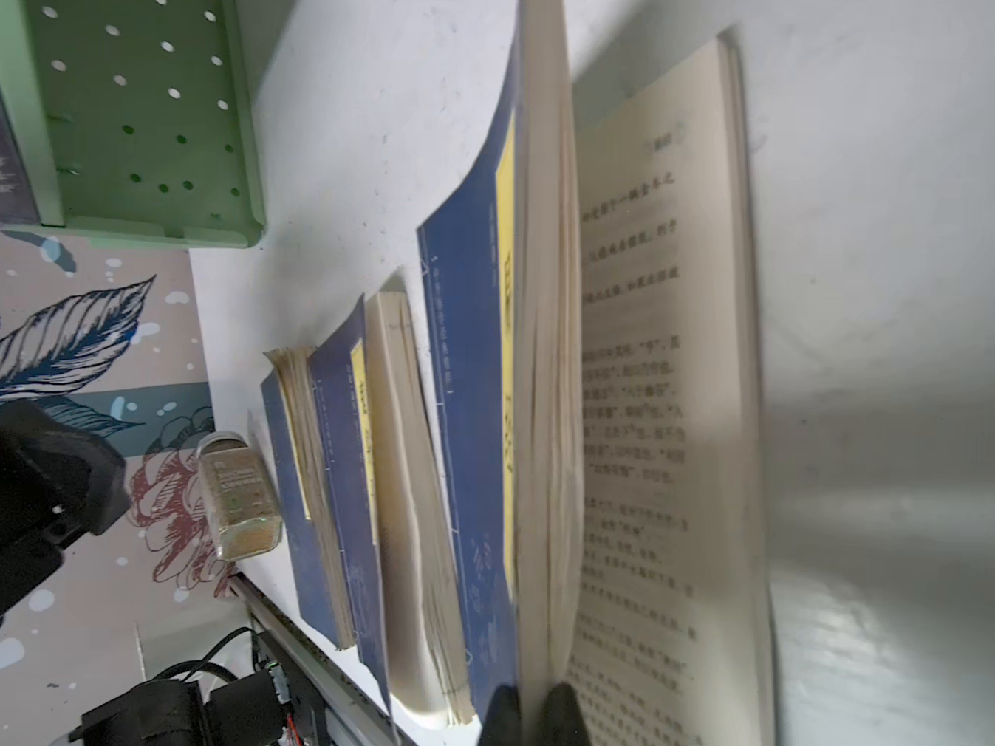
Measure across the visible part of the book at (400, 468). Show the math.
Actual span ≈ 18.0 cm
Opposite edges: (377, 294), (436, 727)
Span in the image = √((436 - 377)² + (727 - 294)²) = 437 px
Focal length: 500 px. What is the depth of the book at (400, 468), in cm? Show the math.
Distance = focal length × actual span / span in the image = 500 × 18.0 / 437 = 20.6 cm
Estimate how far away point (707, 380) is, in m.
0.116
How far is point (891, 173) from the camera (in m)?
0.087
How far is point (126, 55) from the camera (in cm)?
32.8
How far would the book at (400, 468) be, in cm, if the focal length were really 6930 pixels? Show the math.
Distance = focal length × actual span / span in the image = 6930 × 18.0 / 437 = 285.4 cm
